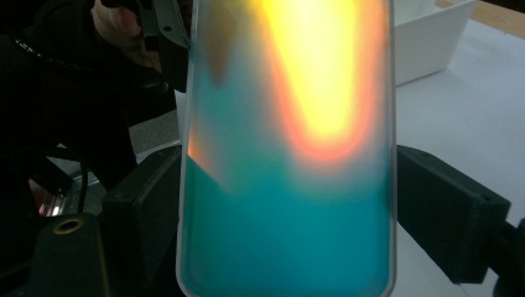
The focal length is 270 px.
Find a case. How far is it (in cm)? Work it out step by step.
Location: (287, 186)
Opposite edges: (183, 148), (395, 148)
Apparent span = 395 - 183 = 212 px
Real span ≈ 6.6 cm
Distance from the camera = focal length · real span / apparent span = 270 · 6.6 / 212 = 8.4 cm
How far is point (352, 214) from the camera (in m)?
0.08
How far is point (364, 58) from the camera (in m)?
0.09
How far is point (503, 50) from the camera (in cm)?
36.6
